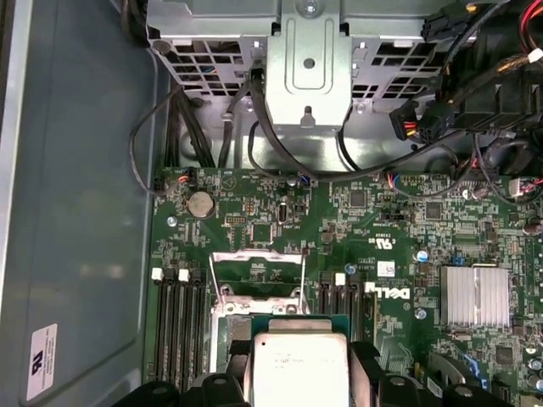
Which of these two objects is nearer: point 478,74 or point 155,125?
point 478,74

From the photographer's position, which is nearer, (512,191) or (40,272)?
(40,272)

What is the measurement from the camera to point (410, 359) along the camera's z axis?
0.820ft

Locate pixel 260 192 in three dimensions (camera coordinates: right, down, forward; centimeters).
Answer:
(-0.8, -1.2, 26.7)

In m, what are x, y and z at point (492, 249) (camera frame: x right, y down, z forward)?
(0.167, 0.032, 0.251)

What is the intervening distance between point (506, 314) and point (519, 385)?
0.184ft

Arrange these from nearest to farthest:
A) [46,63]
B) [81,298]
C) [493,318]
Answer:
[46,63]
[81,298]
[493,318]

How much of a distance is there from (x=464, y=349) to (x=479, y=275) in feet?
0.189

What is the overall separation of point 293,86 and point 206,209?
0.120m

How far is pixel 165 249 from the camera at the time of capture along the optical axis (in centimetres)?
26.7

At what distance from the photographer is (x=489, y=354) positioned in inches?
9.74

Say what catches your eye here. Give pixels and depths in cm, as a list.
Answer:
- cpu (296, 365): 14.5 cm
- cover (259, 275): 26.1 cm

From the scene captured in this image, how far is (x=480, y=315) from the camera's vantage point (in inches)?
9.47

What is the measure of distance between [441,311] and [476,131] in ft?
0.433

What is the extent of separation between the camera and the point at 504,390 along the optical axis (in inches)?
9.41

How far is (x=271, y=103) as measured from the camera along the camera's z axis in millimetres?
188

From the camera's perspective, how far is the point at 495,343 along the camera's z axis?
0.248 m

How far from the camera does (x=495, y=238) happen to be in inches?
9.93
